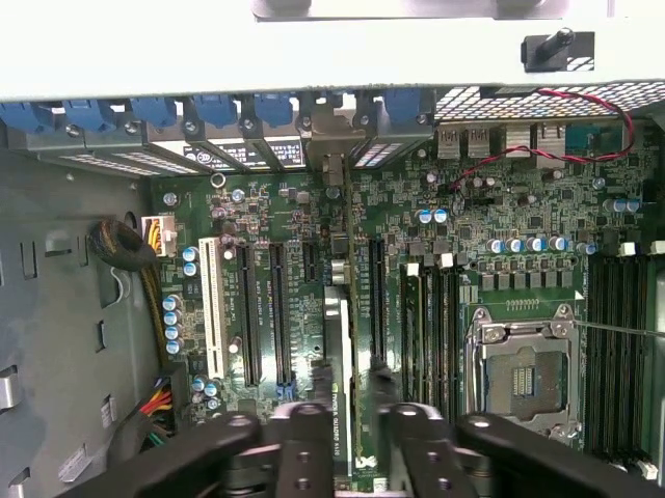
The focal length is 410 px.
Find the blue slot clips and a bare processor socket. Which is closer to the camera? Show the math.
Blue slot clips: pixel (213, 109), depth: about 13.1 cm
Bare processor socket: pixel (524, 378), depth: about 26.8 cm
Depths: 13.1 < 26.8
Answer: blue slot clips
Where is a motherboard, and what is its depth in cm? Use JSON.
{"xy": [499, 206], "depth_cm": 25.9}
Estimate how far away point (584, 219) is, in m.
0.26
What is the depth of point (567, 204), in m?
0.26
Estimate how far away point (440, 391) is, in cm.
26.6
